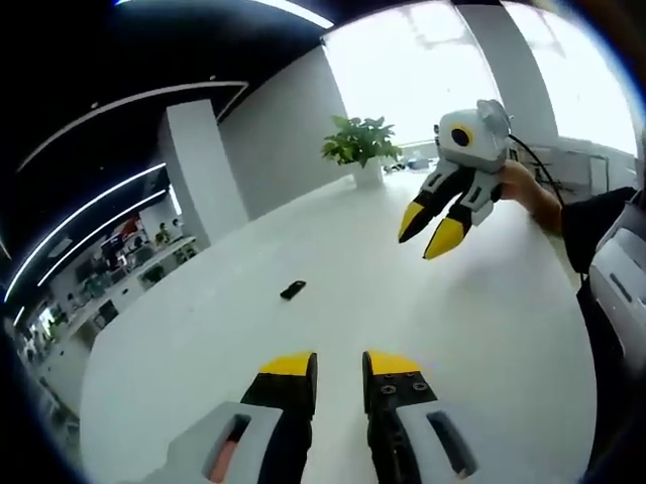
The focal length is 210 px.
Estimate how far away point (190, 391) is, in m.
0.16
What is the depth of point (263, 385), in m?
0.07
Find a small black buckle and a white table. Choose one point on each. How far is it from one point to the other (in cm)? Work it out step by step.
Small black buckle: pixel (293, 289), depth ≈ 31.1 cm
White table: pixel (333, 232), depth ≈ 49.8 cm
Offset in the image plane ≈ 12.0 cm
Depth offset = 49.8 - 31.1 = 18.7 cm
Total distance = √(offset in the image plane² + depth offset²) = √(12.0² + 18.7²) = 22.2 cm
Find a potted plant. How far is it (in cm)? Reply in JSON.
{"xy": [360, 141], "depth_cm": 86.3}
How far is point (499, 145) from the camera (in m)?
0.15
